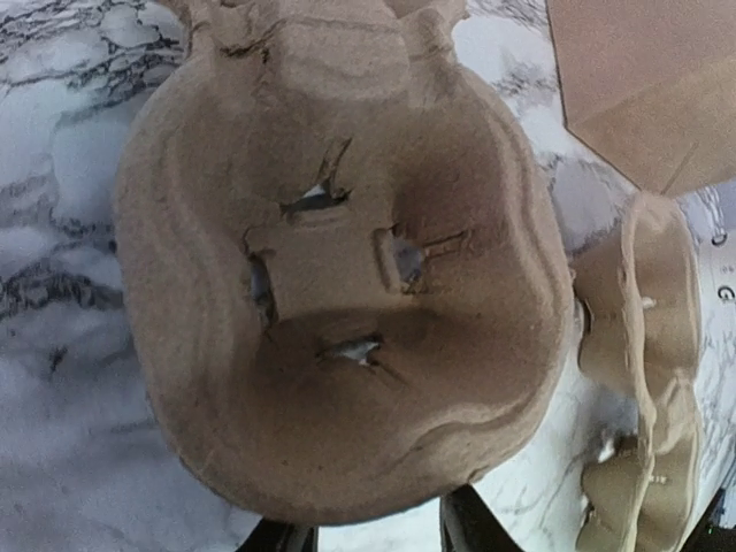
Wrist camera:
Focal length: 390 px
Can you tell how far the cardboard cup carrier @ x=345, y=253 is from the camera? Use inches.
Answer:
4.4 inches
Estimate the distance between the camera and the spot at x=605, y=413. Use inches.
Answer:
7.1 inches
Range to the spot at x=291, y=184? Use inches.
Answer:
3.9 inches
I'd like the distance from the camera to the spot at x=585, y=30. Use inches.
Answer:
7.0 inches
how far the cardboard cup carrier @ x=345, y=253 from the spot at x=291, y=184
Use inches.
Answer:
1.0 inches
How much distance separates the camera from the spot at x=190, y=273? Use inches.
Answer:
2.5 inches
